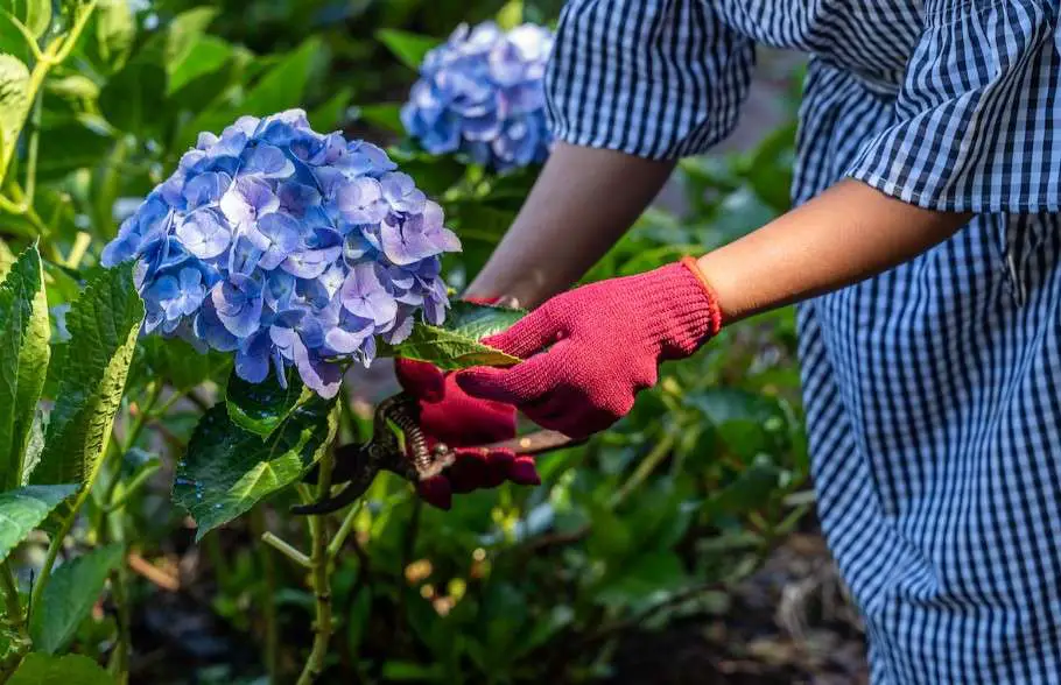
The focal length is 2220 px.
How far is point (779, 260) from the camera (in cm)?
164.2
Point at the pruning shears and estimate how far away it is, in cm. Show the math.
Pixel: (406, 460)
Endpoints: (306, 477), (571, 439)
Apparent size = sqrt((571 - 306)^2 + (477 - 439)^2) = 268 px
Physical size: about 20.8 cm
Distance from the camera = focal length * physical size / apparent size = 2220 * 20.8 / 268 = 172.3 cm
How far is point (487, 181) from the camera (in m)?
2.282
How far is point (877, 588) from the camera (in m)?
2.036
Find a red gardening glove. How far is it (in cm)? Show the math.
Pixel: (597, 347)
Endpoints: (476, 396), (711, 294)
Apparent size = sqrt((711 - 476)^2 + (396 - 294)^2) = 256 px
Physical size: about 18.3 cm
Distance from the camera = focal length * physical size / apparent size = 2220 * 18.3 / 256 = 158.7 cm
